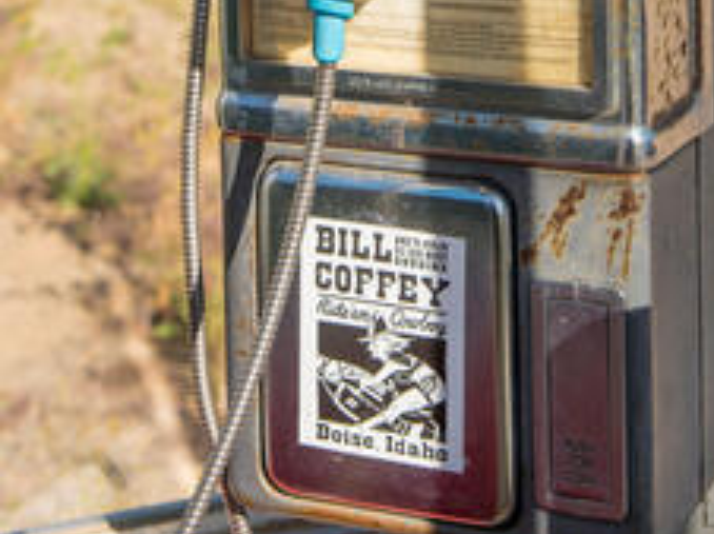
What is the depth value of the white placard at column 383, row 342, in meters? 1.243 meters
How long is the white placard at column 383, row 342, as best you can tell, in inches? 4.0 inches
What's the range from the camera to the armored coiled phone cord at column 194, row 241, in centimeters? 127.3 centimeters
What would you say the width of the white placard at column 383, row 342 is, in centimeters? 6.9 centimeters
